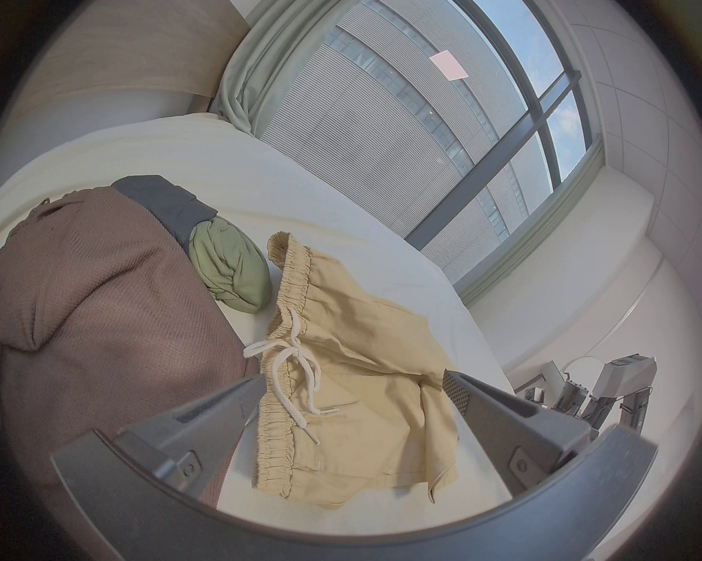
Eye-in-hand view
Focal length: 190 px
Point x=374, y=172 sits 1113 mm from the camera.
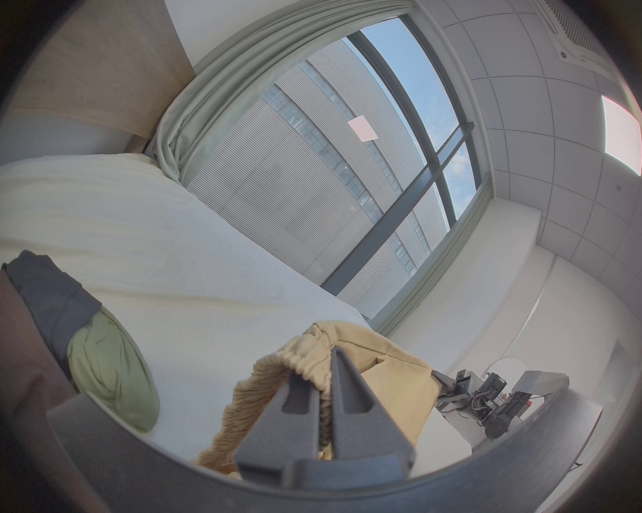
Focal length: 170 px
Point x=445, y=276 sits 1855 mm from the camera.
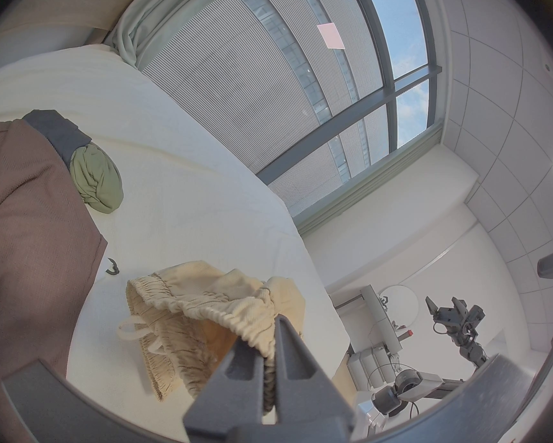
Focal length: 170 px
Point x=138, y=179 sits 291 mm from the camera.
